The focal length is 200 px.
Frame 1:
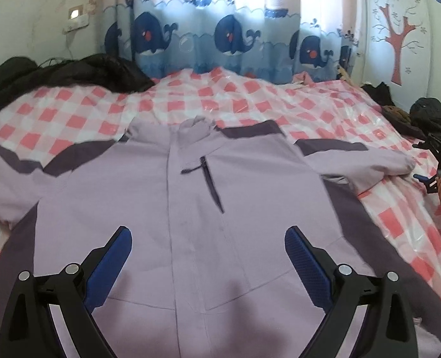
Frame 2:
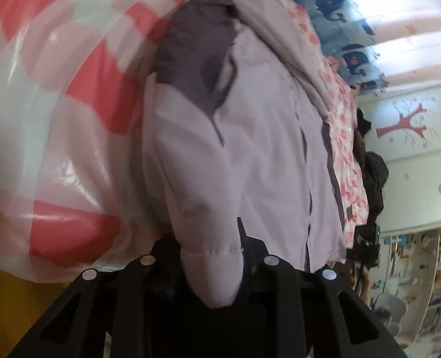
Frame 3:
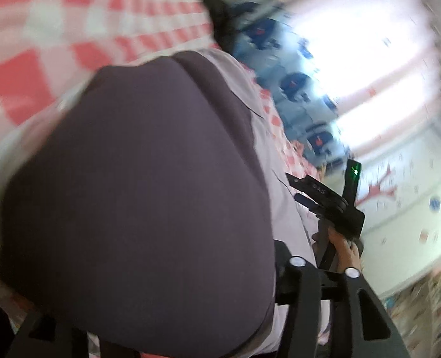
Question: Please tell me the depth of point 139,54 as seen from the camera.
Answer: 0.250m

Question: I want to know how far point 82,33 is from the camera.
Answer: 0.124m

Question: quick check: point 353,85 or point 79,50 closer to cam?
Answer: Point 79,50

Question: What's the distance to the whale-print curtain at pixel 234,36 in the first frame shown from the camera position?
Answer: 0.832m

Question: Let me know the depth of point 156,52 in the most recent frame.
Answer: 0.321m

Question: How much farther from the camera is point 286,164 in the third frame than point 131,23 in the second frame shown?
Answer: 0.812m

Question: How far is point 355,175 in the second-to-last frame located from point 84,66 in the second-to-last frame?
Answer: 1.261m

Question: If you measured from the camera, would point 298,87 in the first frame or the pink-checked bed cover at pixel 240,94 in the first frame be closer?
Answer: The pink-checked bed cover at pixel 240,94 in the first frame

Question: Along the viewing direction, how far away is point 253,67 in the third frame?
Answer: 1.064m

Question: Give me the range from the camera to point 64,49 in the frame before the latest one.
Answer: 0.081m

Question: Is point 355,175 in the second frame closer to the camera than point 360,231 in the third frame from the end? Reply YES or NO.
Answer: NO

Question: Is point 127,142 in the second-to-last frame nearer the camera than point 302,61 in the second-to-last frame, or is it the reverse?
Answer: Point 127,142 in the second-to-last frame

